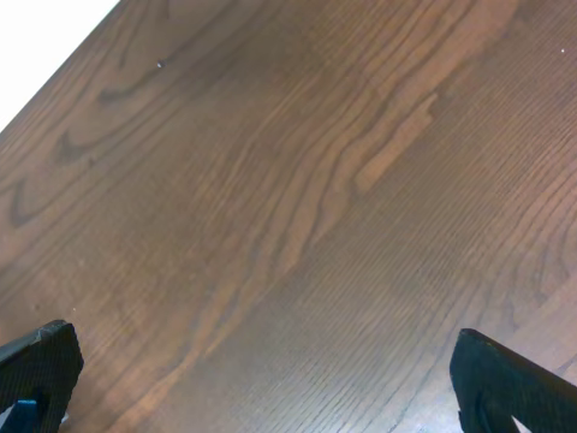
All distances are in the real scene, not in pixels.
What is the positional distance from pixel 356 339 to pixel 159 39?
383mm

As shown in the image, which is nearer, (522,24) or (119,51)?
(522,24)

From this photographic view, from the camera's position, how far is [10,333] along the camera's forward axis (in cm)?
41.0

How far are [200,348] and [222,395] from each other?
0.164ft

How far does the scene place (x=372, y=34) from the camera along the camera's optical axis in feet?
1.319

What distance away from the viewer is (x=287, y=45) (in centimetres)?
41.0

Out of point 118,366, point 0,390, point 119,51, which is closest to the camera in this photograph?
point 0,390

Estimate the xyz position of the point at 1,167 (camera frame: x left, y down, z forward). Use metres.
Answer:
(0.339, -0.058, 0.433)

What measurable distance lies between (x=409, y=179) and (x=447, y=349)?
0.159 m

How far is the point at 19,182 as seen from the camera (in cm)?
42.9

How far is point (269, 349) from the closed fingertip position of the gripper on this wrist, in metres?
0.299

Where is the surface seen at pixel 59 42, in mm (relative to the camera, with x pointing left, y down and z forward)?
(256, -195, 414)

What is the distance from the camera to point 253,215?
39.4 centimetres

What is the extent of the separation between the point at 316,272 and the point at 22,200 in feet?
1.130

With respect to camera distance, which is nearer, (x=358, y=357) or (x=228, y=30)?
(x=358, y=357)

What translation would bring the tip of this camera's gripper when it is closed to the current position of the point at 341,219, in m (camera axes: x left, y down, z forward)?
(-0.058, -0.032, 0.290)

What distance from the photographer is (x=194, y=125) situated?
41.2 cm

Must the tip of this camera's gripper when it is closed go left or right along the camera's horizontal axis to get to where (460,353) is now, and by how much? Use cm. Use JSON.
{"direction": "right", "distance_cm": 4.7}

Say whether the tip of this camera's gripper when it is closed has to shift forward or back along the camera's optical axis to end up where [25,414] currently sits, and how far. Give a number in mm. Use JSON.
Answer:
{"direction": "back", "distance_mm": 18}

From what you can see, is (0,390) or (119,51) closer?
(0,390)

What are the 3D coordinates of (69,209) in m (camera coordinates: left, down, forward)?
(0.245, -0.007, 0.418)

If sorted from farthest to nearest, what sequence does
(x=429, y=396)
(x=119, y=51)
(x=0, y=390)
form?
1. (x=119, y=51)
2. (x=429, y=396)
3. (x=0, y=390)

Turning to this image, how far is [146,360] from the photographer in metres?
0.390

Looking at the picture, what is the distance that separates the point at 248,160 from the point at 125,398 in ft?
0.903

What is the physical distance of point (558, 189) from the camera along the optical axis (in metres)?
0.367

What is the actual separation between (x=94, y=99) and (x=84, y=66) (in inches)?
1.71

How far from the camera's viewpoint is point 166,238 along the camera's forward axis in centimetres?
40.1
